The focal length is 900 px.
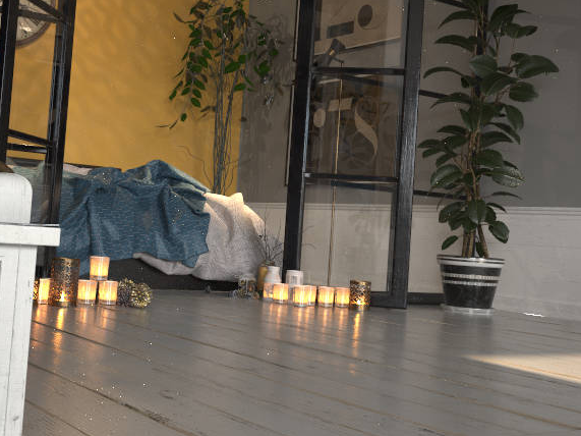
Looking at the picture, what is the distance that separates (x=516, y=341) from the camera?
3.45m

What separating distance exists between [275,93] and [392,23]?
2.74 m

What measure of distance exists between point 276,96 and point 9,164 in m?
4.05

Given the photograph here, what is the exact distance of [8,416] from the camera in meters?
1.21

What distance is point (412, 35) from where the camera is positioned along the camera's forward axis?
181 inches

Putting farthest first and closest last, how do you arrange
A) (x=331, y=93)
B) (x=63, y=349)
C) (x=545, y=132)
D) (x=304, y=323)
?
(x=545, y=132) → (x=331, y=93) → (x=304, y=323) → (x=63, y=349)

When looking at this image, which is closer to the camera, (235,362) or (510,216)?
(235,362)

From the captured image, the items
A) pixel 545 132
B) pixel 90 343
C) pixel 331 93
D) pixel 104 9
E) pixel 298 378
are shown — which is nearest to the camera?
pixel 298 378

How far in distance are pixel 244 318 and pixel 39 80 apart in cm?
129

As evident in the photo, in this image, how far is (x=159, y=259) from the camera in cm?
467

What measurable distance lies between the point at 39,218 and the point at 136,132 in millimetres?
3399

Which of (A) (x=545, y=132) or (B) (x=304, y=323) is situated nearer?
(B) (x=304, y=323)

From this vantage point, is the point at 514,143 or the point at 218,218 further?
the point at 514,143

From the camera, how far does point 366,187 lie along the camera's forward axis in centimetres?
463

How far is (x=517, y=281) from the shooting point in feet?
17.2

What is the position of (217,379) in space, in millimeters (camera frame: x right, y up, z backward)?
(-168, -367, -2061)

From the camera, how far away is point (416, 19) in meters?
4.61

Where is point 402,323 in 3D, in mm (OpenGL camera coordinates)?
(472, -445, -3872)

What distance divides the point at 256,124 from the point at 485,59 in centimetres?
323

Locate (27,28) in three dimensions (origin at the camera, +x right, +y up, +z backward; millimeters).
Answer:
(-1044, 754, -3503)

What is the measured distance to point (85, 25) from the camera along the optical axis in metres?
6.79

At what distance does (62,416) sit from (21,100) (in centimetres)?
222

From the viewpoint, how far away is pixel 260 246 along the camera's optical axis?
5.03 meters
